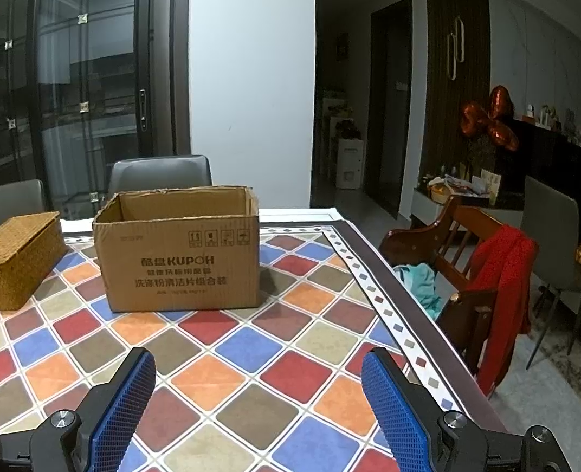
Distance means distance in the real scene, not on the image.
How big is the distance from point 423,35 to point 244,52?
5.635ft

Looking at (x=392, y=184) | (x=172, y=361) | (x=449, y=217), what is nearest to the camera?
(x=172, y=361)

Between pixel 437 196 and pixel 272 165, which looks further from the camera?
pixel 437 196

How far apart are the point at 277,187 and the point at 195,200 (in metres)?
1.139

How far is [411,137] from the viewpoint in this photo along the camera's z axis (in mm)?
2665

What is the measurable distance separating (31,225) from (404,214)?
281.2 cm

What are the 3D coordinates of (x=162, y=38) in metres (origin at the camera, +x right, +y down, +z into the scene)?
(-0.602, -0.999, 1.366)

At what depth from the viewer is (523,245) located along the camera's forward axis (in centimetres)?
61.7

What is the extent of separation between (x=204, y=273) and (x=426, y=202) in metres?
2.316

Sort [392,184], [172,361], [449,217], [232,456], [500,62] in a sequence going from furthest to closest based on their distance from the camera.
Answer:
1. [392,184]
2. [500,62]
3. [449,217]
4. [172,361]
5. [232,456]

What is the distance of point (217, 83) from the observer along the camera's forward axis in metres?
1.416

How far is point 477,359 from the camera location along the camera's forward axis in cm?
68.1

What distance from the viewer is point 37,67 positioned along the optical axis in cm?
125.9

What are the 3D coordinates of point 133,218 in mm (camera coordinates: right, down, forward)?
(-272, -33, 539)

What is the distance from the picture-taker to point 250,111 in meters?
1.498

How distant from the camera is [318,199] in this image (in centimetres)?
343.7

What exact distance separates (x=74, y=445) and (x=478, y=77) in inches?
121.19

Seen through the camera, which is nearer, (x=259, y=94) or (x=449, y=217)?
(x=449, y=217)

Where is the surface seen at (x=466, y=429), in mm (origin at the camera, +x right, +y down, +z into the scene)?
(47, 48, 67)

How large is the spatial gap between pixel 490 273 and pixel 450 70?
2213mm

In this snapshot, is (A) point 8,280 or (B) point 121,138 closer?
(A) point 8,280

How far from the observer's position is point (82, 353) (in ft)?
1.206

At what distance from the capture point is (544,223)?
1.142 metres
